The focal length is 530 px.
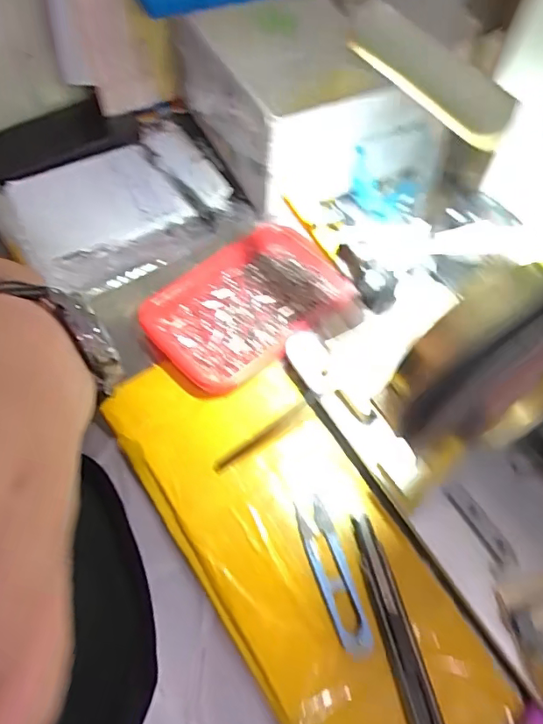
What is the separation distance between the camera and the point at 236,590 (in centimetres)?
33.6

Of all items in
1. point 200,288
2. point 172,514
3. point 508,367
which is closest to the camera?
point 508,367

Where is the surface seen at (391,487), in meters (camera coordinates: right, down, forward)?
(0.078, 0.081, 0.340)

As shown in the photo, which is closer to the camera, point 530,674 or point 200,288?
point 530,674

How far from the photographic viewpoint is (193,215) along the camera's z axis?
20.67 inches

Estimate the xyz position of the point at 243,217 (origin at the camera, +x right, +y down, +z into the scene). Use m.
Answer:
(-0.028, -0.144, 0.527)

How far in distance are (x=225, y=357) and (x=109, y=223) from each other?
201 millimetres

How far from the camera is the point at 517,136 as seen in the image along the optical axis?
1.142 feet

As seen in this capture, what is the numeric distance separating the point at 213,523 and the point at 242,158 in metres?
0.320

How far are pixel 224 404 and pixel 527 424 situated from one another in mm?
211

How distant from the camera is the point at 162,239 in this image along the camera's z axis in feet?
1.650

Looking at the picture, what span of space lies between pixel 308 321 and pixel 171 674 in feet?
1.008

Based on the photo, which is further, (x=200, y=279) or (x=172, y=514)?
(x=200, y=279)

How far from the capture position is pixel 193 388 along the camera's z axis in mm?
410

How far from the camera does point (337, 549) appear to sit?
344 millimetres

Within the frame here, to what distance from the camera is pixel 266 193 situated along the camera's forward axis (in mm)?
473

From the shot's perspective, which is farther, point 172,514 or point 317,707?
point 172,514

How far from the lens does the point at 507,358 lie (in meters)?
0.202

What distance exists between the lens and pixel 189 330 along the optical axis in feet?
1.438

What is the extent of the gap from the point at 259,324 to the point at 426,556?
0.713 feet

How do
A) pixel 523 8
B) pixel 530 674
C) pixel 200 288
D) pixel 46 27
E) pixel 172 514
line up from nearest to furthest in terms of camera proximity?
pixel 523 8
pixel 530 674
pixel 172 514
pixel 200 288
pixel 46 27

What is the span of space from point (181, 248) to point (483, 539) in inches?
13.68

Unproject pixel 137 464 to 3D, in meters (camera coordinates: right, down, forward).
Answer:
(-0.097, 0.075, 0.382)
